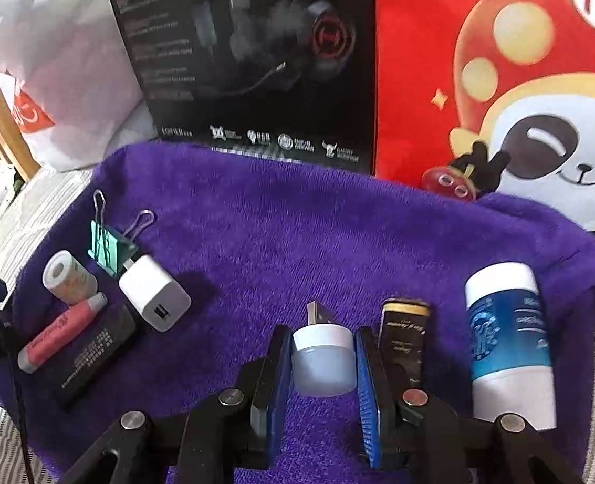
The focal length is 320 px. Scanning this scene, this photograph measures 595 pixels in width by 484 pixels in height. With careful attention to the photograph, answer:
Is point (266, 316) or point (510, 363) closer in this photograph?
point (510, 363)

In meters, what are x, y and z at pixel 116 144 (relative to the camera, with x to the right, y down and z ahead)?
(-0.187, -0.100, 0.283)

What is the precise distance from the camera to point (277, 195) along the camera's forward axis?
0.19 meters

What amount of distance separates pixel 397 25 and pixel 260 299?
0.15m

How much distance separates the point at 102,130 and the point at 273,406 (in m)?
0.30

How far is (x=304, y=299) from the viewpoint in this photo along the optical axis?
16.3cm

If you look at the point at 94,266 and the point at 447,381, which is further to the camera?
the point at 94,266

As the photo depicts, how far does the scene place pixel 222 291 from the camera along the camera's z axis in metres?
0.17

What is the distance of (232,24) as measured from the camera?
0.17 meters

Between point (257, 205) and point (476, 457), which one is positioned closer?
point (476, 457)

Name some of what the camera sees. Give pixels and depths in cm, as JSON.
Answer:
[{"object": "small white USB light", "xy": [322, 359], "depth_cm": 10.0}, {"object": "purple towel", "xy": [264, 233], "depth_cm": 19.1}, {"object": "black-and-gold lighter", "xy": [404, 338], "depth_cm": 13.4}, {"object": "white-and-blue tube", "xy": [509, 338], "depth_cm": 10.2}]

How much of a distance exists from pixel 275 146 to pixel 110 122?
0.17m

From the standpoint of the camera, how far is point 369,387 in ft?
0.26

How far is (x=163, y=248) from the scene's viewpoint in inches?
7.85

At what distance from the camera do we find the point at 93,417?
13.5 cm

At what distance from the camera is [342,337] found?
0.10 metres

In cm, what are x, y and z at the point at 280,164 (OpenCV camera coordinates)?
(-1.0, -4.4, 18.1)

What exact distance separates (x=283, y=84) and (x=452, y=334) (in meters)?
0.17
